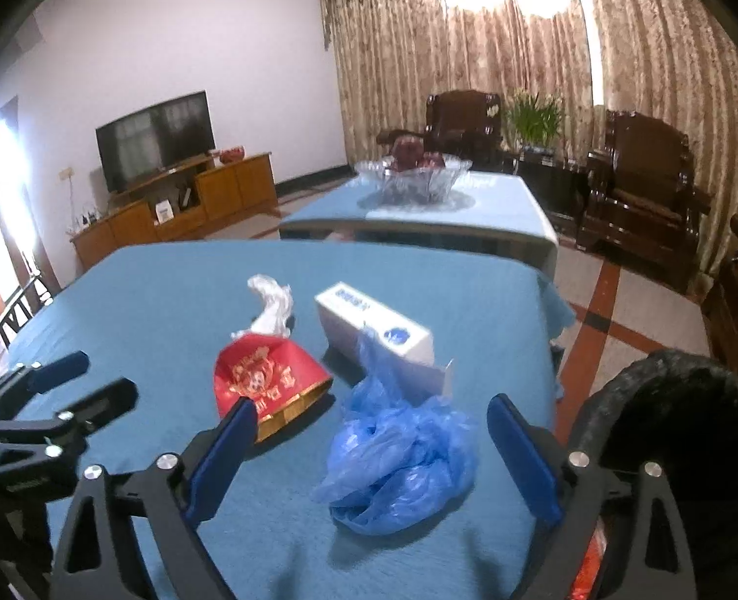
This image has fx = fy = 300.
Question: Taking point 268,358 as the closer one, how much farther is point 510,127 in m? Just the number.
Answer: 1.84

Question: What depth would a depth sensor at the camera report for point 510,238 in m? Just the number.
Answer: 0.48

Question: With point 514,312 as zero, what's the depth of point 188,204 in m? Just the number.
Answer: 2.15

